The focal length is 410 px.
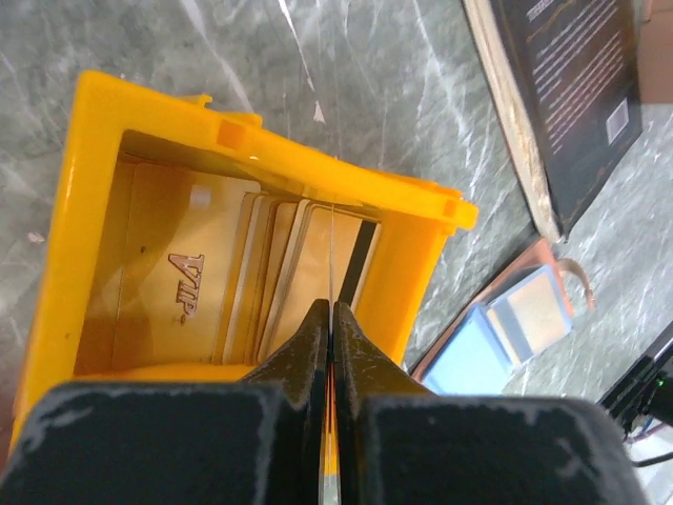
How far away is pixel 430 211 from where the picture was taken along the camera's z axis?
15.4 cm

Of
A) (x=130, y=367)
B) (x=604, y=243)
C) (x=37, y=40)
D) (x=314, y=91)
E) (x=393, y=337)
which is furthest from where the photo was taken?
(x=604, y=243)

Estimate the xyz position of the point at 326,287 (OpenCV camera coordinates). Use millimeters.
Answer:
(-5, 17, 216)

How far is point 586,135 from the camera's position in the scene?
0.995ft

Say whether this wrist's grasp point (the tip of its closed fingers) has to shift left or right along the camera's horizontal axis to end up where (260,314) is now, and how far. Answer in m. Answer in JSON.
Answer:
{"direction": "left", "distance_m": 0.038}

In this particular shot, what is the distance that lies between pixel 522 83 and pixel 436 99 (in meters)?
0.056

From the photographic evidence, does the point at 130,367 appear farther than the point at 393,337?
No

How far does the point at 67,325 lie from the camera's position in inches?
3.93

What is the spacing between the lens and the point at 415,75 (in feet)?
0.744

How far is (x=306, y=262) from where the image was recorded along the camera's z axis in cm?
20.4

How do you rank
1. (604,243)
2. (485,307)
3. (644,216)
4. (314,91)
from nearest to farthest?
1. (314,91)
2. (485,307)
3. (604,243)
4. (644,216)

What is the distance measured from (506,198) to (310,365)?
0.256 meters

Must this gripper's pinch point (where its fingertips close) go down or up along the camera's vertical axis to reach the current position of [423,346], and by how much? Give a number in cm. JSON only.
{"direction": "down", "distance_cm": 4.8}

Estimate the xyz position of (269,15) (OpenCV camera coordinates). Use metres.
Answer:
(-0.029, -0.105, 0.178)

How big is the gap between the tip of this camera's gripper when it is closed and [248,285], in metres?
0.059

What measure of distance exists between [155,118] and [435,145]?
0.187 metres

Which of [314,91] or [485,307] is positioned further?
[485,307]

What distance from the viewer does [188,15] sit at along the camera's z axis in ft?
0.532

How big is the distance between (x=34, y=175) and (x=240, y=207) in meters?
0.076

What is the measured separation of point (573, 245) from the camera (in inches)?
14.47

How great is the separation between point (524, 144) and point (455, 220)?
147mm

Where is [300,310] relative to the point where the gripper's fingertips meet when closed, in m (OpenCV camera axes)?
(-0.019, 0.010, 0.061)

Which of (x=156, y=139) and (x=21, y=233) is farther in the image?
(x=21, y=233)

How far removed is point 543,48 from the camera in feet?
0.826

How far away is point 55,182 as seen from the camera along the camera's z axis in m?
0.155

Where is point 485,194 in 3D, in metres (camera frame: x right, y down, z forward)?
(0.104, -0.042, 0.285)

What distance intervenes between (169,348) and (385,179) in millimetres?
120
